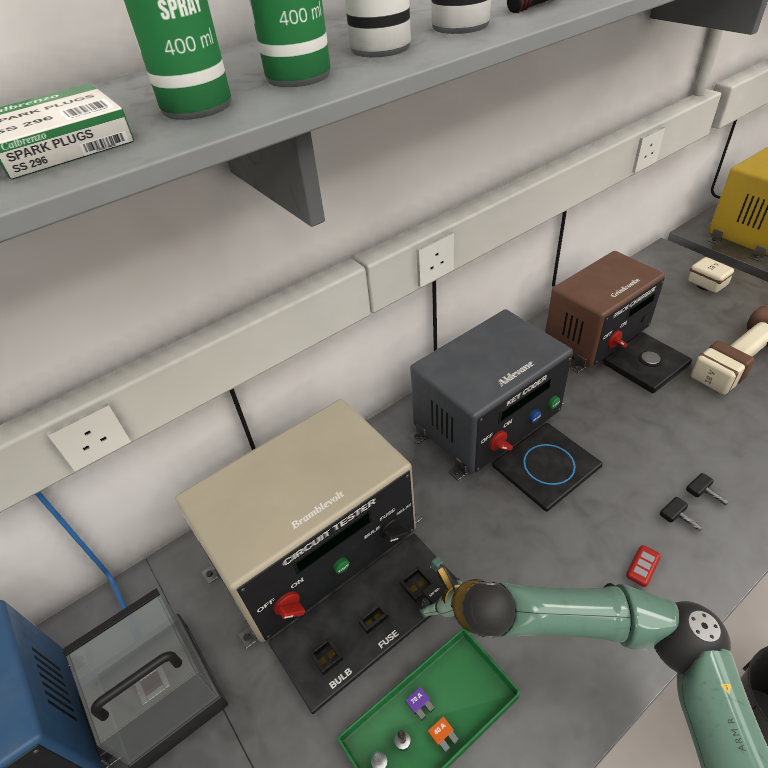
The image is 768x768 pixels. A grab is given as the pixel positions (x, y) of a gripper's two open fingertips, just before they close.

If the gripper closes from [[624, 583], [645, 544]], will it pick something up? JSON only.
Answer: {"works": true}

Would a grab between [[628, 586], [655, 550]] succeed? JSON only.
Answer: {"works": true}

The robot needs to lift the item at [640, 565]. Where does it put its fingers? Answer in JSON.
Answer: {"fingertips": [[625, 558], [659, 577]]}

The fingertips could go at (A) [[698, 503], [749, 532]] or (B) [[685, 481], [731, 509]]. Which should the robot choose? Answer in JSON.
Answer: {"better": "B", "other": "misses"}

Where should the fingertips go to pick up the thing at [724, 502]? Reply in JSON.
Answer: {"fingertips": [[689, 502], [716, 478]]}

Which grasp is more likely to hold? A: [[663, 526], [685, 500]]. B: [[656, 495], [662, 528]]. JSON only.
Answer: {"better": "A", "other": "slips"}

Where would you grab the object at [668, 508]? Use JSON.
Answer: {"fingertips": [[668, 495], [677, 529]]}

